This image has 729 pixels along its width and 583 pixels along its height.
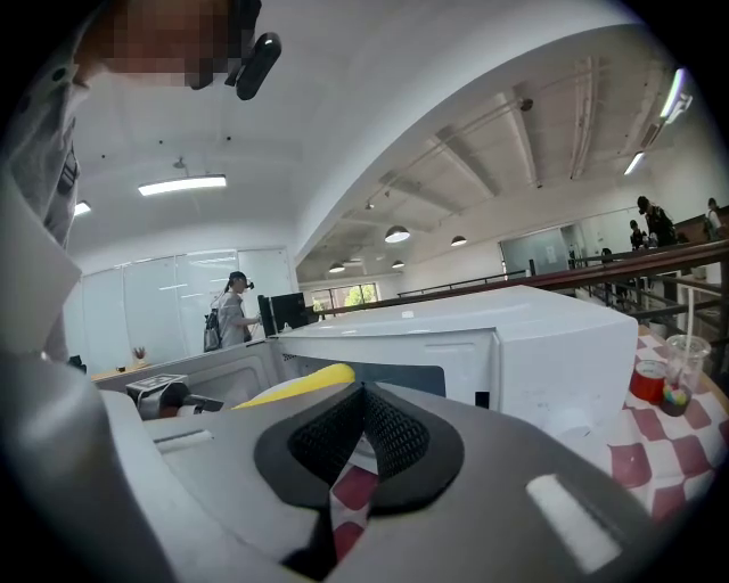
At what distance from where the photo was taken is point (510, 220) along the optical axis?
133.80 inches

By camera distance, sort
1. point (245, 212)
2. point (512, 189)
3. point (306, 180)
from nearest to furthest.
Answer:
point (306, 180) → point (245, 212) → point (512, 189)

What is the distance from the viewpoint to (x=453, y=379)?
0.421 feet

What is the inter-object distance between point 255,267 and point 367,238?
3.097 m

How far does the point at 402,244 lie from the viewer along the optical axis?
16.411ft

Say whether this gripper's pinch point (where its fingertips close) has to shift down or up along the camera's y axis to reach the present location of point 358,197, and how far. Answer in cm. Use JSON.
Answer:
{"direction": "up", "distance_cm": 105.8}

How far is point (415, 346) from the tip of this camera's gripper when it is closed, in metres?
0.064

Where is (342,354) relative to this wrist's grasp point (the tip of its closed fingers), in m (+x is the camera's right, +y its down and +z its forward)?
(-0.020, 0.019, 0.087)

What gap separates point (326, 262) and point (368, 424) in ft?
15.514

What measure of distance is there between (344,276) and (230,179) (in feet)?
11.479

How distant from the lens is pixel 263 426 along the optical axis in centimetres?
5.5

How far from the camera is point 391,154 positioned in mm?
1122

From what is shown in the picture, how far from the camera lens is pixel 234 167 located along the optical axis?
192.5 cm

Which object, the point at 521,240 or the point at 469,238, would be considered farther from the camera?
the point at 469,238

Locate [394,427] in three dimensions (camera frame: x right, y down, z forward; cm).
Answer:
(1.5, 6.8, 7.4)

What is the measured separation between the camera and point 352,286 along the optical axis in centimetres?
488.6

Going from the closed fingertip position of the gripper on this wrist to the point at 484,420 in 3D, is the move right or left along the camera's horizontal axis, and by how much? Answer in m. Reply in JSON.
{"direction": "right", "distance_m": 0.060}

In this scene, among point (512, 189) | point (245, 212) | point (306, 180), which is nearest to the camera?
point (306, 180)

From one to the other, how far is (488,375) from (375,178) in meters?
1.698

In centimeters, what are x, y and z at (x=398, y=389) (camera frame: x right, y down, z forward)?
(2.0, 5.8, 9.5)

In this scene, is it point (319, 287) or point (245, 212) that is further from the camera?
point (319, 287)

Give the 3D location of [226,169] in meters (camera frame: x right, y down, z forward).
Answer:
(-2.160, -1.932, 1.875)

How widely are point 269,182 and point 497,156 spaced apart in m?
4.372

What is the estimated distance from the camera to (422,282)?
509.4cm

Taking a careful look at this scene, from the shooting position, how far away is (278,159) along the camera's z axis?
2.108m

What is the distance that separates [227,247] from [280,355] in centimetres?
319.7

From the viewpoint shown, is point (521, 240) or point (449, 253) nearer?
point (521, 240)
